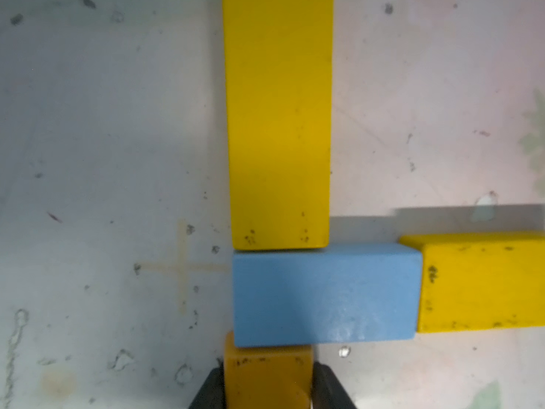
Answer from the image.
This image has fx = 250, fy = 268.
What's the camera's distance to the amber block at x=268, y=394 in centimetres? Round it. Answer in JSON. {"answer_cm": 8}
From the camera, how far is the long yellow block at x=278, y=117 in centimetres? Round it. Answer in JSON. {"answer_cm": 7}
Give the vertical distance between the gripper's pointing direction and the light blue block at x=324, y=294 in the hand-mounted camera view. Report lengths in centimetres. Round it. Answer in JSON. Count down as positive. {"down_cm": -4}
